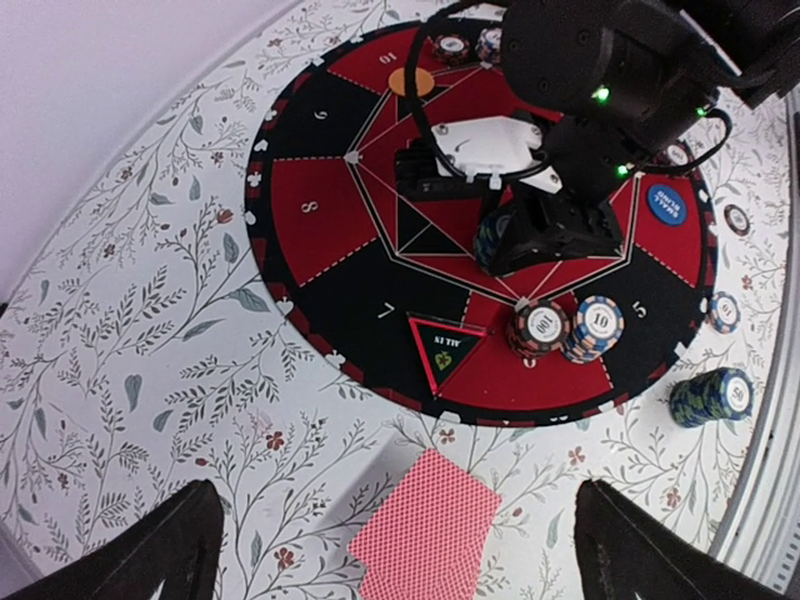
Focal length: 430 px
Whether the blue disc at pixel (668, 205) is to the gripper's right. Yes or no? yes
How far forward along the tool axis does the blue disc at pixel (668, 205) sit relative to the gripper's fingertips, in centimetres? 30.6 cm
